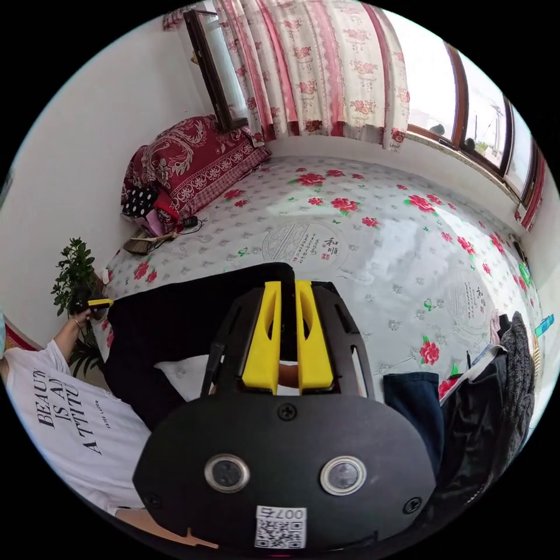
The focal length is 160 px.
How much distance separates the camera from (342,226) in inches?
32.39

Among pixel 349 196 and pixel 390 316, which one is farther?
pixel 349 196

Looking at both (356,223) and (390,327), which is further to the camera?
(356,223)

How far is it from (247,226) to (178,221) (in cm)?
60.1

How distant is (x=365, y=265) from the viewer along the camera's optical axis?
0.669 meters

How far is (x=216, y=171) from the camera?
1.173 m

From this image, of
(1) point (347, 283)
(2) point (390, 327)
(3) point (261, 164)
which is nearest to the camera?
(2) point (390, 327)

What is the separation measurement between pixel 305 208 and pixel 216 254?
605 millimetres

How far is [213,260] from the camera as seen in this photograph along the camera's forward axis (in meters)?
0.836

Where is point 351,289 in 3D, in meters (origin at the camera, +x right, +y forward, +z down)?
(0.279, 0.620, 0.016)

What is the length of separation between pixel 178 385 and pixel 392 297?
927 mm

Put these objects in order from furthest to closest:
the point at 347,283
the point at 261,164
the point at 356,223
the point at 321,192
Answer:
the point at 261,164, the point at 321,192, the point at 356,223, the point at 347,283

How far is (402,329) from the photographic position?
1.625ft

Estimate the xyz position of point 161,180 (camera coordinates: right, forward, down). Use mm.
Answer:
(-888, 861, -773)

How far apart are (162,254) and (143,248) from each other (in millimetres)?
240

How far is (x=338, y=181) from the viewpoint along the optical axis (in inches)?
43.37

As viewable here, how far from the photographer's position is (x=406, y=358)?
1.440ft

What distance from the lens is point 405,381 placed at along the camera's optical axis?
0.363 m

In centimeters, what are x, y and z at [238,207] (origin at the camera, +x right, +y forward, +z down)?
(-31.4, 108.4, -56.0)

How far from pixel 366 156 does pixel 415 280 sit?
1.325 meters

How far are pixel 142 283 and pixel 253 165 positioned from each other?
4.928 feet

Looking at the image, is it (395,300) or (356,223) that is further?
(356,223)

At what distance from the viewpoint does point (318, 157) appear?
4.423 ft
